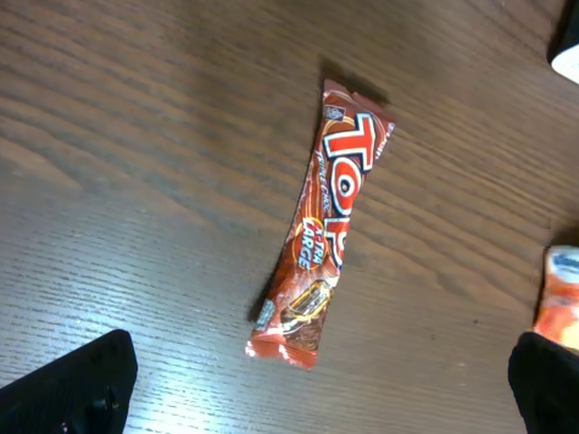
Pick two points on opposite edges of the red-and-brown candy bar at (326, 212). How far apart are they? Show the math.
Actual size ≈ 16.9 cm
Endpoints: (283, 358), (361, 97)
Apparent size = √((361 - 283)² + (358 - 97)²) = 272 px
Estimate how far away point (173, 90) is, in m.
0.226
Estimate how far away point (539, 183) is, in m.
0.310
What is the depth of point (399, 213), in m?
0.277
